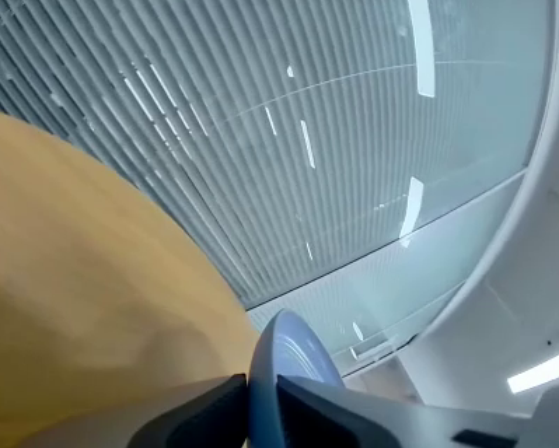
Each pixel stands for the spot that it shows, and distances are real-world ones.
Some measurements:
spatial distance the spot at pixel <387, 221> to the spot at pixel <112, 118>: 752 mm
front-most of the spot at pixel <140, 220>, the spot at pixel <387, 221>: the spot at pixel <140, 220>
camera range to the spot at pixel <128, 172>: 338 mm
measured depth of the spot at pixel <440, 275>: 1190 mm
distance camera to the spot at pixel <175, 259>: 293 mm
spatial distance the spot at pixel <440, 275> to the spot at pixel <140, 220>: 1570 mm
the spot at pixel <425, 175>-the spot at pixel <112, 118> closer to camera: the spot at pixel <112, 118>
the spot at pixel <128, 172> → the spot at pixel <175, 259> length: 198 mm
